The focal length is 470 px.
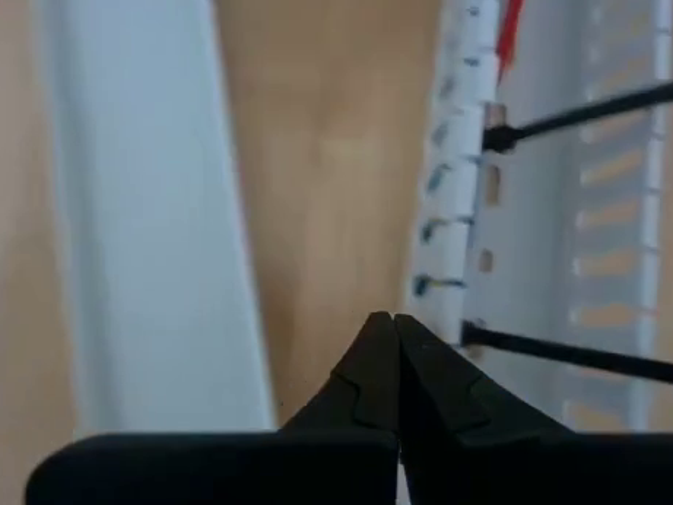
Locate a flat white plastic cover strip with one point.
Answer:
(143, 205)

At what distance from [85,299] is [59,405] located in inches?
1.20

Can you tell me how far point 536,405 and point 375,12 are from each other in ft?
0.451

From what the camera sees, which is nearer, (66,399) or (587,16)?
(66,399)

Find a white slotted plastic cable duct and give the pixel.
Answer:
(618, 175)

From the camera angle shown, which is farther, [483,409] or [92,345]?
[92,345]

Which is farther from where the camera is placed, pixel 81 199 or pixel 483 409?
pixel 81 199

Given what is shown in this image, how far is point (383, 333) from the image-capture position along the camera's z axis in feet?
0.305

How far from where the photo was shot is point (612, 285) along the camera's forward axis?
0.141 metres

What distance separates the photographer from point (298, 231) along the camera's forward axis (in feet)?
0.485

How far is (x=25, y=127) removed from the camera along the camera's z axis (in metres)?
0.147

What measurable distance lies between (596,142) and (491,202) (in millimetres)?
42

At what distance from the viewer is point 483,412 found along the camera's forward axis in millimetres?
62

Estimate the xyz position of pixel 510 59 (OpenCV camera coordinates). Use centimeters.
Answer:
(5.7, -6.4, 15.3)

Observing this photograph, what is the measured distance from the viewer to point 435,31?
0.523 feet

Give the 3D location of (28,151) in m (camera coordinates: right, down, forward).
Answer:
(-0.093, -0.031, 0.146)

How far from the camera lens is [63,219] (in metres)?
0.143

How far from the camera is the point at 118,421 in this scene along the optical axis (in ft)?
0.456

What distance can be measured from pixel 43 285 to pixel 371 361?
0.112m
